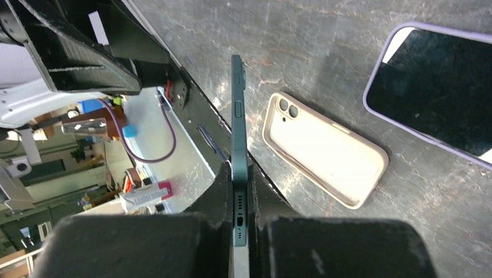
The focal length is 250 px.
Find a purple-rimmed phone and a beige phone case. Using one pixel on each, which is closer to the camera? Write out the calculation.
Purple-rimmed phone: pixel (427, 92), depth ~ 18.5 cm
Beige phone case: pixel (335, 157), depth ~ 27.3 cm
Comparison: 18.5 < 27.3
Closer: purple-rimmed phone
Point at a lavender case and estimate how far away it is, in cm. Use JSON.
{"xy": [448, 32], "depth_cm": 16.8}
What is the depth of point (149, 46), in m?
0.284
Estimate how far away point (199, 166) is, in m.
0.537
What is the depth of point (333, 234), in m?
0.033
